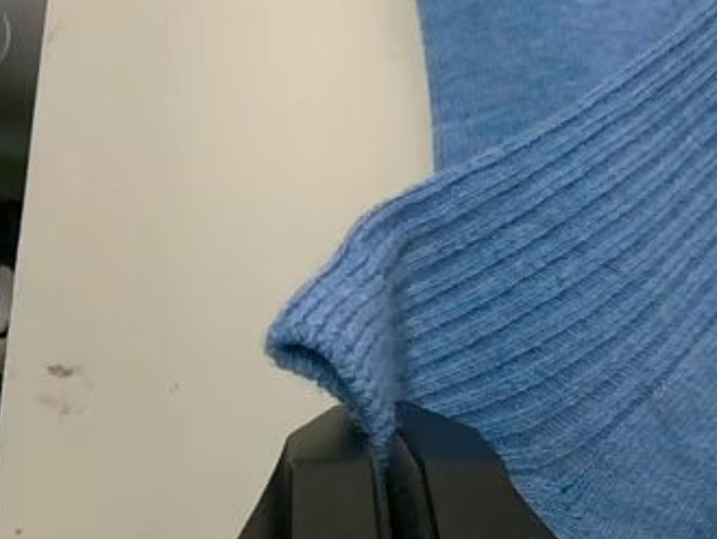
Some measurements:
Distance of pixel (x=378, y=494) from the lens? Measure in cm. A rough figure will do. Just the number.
7

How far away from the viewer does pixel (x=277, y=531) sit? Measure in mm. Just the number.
70

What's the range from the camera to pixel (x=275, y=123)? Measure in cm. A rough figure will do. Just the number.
14

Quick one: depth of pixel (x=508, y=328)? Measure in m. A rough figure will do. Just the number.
0.10

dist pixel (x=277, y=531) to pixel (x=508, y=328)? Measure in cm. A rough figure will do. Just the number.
5

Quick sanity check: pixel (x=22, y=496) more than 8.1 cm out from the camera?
Yes

